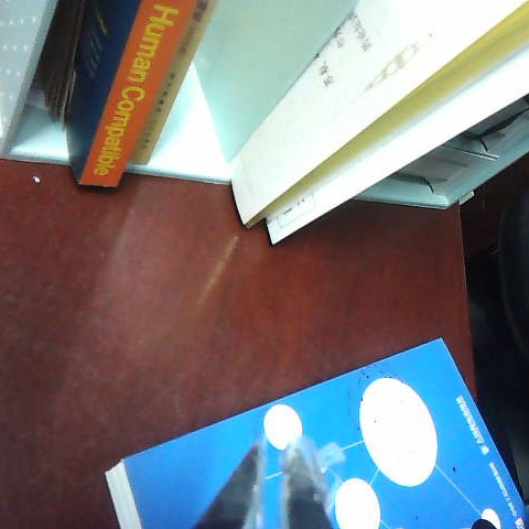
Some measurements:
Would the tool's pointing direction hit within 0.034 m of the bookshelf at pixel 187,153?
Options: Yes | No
No
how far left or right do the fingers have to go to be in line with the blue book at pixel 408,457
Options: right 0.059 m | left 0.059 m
right 0.059 m
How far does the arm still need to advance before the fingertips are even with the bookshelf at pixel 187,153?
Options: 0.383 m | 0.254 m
0.254 m
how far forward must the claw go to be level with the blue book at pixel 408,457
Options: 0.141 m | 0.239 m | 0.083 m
0.141 m
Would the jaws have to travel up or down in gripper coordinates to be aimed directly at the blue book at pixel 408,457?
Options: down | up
down
